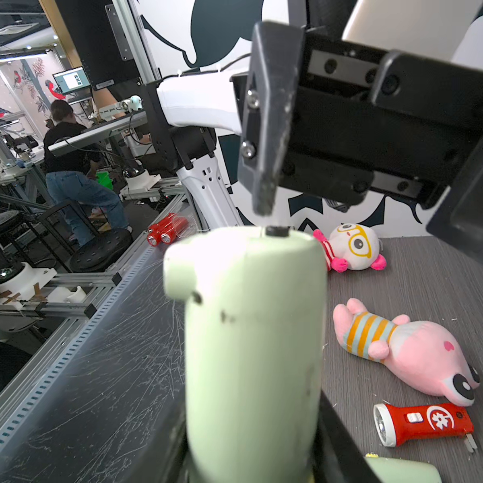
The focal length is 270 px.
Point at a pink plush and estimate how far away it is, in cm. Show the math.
Location: (417, 349)
Edges: (394, 374), (420, 321)
Size in the image = sqrt((420 - 394)^2 + (374 - 321)^2) = 59 px
Real size ≈ 8.5 cm
Depth = focal length * real size / size in the image = 270 * 8.5 / 59 = 38.9 cm
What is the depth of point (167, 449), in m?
0.066
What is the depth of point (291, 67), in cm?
10.9
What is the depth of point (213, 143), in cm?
47.4
